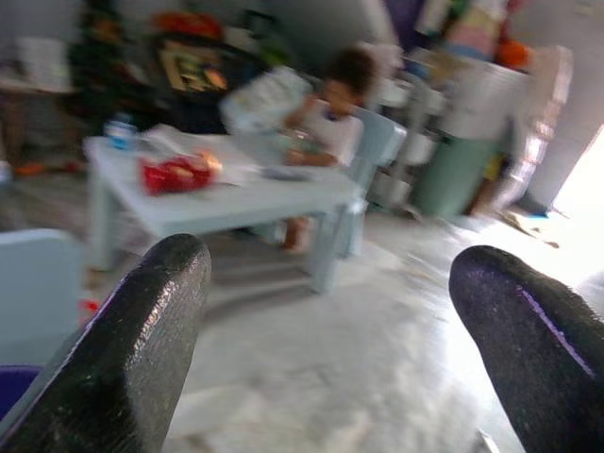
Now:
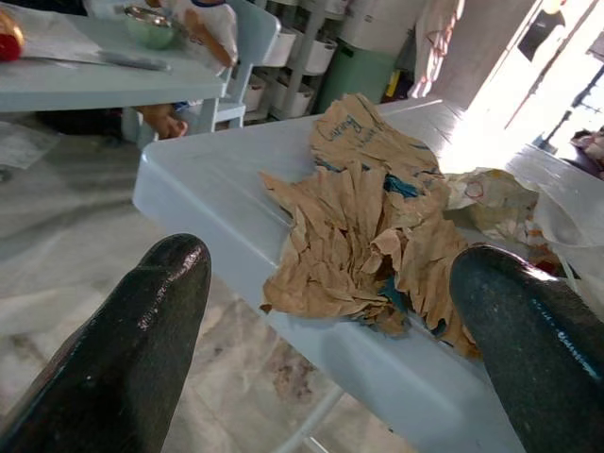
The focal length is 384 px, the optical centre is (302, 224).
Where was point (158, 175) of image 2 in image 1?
hidden
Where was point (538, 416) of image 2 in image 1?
on the gripper
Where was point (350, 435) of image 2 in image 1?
out of view
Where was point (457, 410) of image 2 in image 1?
out of view
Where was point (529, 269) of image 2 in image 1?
on the gripper
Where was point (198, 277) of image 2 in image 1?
on the gripper
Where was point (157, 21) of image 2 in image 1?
[301, 137]
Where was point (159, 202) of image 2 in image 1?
hidden
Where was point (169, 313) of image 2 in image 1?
on the gripper
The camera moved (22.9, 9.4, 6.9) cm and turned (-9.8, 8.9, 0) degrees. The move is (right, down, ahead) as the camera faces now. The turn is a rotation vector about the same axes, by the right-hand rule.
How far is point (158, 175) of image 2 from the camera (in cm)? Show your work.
Same point in image 1: hidden, so can't triangulate
Depth: about 25.1 cm
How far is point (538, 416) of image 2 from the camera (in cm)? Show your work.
Same point in image 1: it moves with the camera, so can't triangulate
Depth: about 7.2 cm
